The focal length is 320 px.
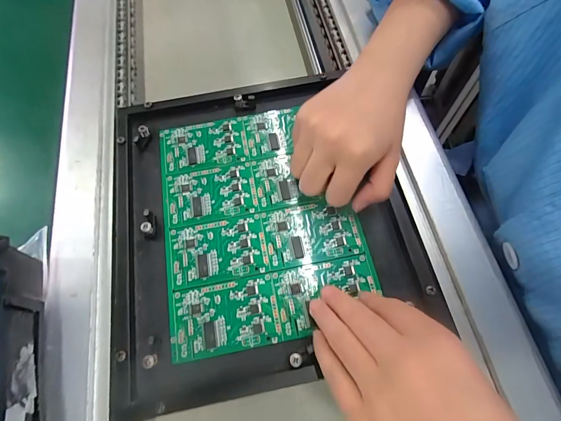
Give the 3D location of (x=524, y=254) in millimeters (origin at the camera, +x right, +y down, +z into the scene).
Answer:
(167, 30, 219)

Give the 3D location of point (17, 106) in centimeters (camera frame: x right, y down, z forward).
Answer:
(-54.6, -21.6, 66.1)

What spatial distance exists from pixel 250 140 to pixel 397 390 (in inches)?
8.81

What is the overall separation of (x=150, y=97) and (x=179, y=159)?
414 millimetres

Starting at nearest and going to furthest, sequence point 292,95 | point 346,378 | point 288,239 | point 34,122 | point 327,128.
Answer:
point 346,378 < point 327,128 < point 288,239 < point 292,95 < point 34,122

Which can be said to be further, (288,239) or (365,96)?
(288,239)

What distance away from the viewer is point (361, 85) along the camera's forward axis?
0.230 metres

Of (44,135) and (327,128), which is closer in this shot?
(327,128)

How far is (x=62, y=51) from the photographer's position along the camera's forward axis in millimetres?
633

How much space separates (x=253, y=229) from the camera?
25.8cm

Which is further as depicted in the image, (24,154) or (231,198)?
(24,154)

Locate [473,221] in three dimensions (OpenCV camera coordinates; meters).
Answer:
(0.150, 0.009, 0.247)

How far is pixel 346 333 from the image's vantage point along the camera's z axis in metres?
0.185

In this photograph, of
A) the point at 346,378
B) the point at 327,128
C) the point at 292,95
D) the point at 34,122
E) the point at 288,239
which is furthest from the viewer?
the point at 34,122

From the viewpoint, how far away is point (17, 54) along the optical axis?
0.606 m

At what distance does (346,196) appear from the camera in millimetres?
239

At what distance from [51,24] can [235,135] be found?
1.801ft

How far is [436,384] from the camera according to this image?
0.468 feet

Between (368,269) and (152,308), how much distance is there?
0.164 metres

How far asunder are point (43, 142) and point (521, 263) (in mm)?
889

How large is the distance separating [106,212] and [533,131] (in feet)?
1.075

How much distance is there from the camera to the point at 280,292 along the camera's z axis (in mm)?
238

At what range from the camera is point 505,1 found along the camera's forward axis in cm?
24.1
